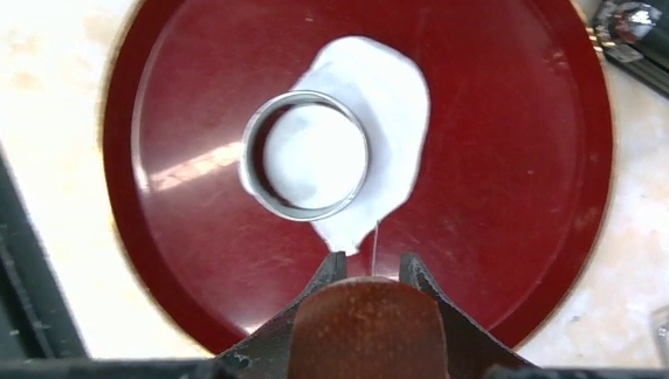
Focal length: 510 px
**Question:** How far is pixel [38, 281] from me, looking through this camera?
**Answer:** 0.34 meters.

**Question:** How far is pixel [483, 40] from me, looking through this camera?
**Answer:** 0.31 meters.

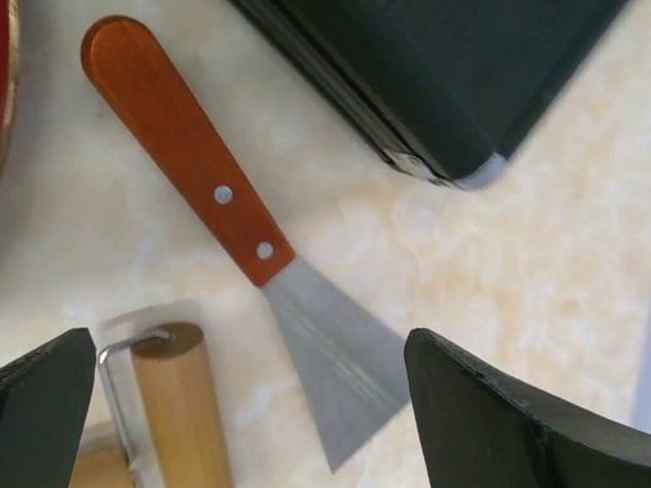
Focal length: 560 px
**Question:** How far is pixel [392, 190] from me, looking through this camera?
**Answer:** 0.27 meters.

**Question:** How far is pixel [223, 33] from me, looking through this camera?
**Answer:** 0.21 meters.

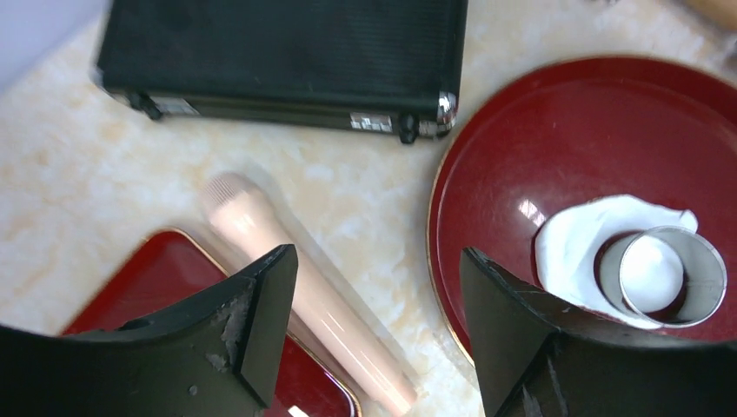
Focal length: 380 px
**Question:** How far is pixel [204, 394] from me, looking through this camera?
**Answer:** 0.07 meters.

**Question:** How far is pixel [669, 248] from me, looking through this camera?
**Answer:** 0.29 meters.

